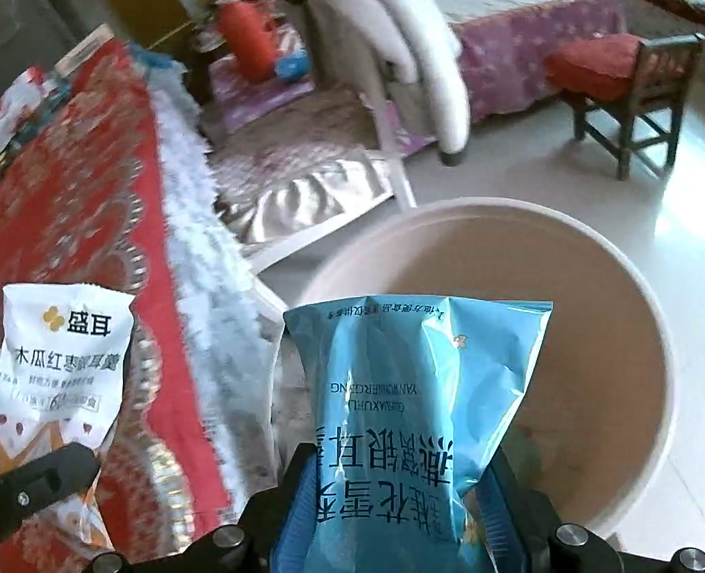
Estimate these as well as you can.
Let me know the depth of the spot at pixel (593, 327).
0.294 m

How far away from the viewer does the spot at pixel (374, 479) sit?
0.099 m

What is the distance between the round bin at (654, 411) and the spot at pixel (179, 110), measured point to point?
0.948 m

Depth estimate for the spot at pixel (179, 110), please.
0.809 m

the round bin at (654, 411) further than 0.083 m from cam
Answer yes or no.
yes

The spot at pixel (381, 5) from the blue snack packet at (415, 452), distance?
0.608 m

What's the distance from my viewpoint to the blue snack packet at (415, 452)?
0.096 m

